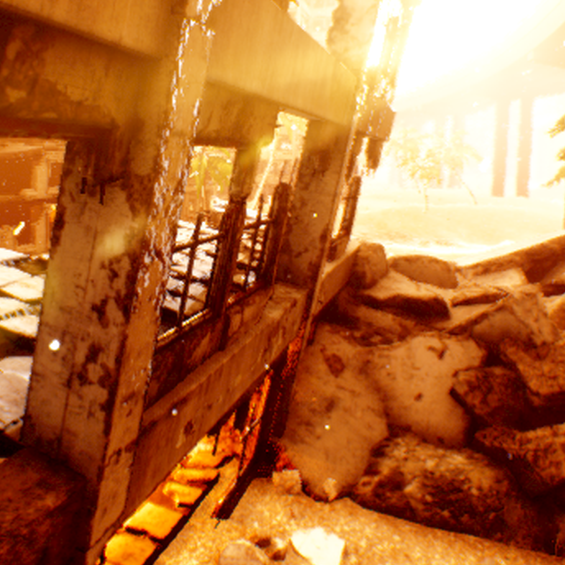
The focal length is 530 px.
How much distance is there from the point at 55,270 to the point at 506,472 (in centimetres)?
692

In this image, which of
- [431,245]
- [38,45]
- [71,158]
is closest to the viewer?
[38,45]

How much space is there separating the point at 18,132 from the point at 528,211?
6999 cm

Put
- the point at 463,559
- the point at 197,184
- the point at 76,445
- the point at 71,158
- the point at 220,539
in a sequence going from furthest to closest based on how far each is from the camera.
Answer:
the point at 197,184, the point at 463,559, the point at 220,539, the point at 76,445, the point at 71,158

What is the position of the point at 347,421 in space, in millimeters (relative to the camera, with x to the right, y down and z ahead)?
(912, 2038, 8904)

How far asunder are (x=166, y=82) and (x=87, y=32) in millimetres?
612

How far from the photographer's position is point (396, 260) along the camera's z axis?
1329 cm

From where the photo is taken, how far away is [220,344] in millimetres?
5075

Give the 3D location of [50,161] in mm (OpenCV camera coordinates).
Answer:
(-13060, -6733, 27269)

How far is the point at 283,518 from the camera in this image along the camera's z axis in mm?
7422

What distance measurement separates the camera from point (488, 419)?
8.60 metres

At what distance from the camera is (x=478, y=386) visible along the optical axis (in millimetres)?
8815

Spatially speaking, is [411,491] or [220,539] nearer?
[220,539]

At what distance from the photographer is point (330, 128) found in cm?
676

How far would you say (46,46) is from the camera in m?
1.81

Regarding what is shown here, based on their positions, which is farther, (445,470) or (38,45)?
(445,470)

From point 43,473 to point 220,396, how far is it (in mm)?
2247

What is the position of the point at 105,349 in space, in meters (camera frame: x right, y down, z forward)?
(-0.97, 0.35, 2.87)

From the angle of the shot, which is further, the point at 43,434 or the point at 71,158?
the point at 43,434

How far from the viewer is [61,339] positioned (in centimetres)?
295

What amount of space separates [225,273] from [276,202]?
1.45 meters

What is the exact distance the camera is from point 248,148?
14.3 ft

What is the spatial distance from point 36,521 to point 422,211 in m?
61.4
